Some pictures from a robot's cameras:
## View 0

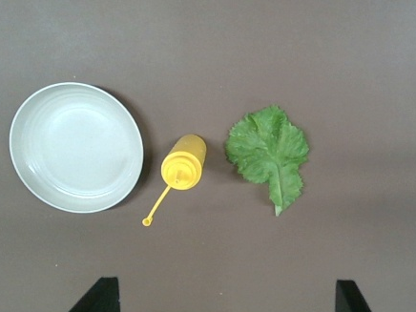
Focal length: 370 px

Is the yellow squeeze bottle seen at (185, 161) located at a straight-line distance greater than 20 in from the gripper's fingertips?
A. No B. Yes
A. No
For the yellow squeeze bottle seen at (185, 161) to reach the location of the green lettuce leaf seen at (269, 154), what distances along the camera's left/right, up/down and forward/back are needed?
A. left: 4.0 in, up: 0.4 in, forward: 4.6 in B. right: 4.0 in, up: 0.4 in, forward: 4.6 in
B. right: 4.0 in, up: 0.4 in, forward: 4.6 in
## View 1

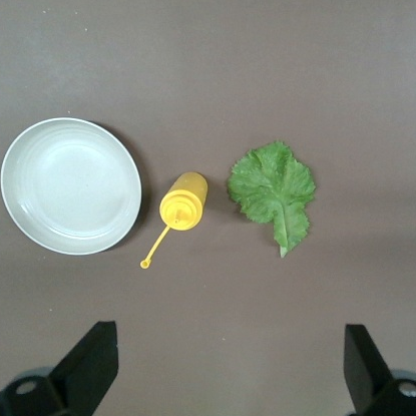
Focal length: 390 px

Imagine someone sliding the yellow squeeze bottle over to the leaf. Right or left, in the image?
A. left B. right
B. right
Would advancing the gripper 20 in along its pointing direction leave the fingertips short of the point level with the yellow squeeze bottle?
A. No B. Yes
A. No
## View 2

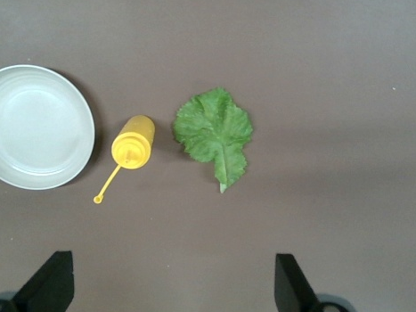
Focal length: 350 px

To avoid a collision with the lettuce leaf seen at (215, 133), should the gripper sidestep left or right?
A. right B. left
B. left
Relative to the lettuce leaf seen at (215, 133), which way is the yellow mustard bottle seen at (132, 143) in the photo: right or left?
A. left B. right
A. left
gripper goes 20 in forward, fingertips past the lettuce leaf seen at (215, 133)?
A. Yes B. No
A. Yes
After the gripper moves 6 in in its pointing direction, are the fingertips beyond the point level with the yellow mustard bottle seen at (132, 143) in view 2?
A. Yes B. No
B. No
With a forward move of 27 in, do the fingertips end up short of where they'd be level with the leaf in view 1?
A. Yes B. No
B. No
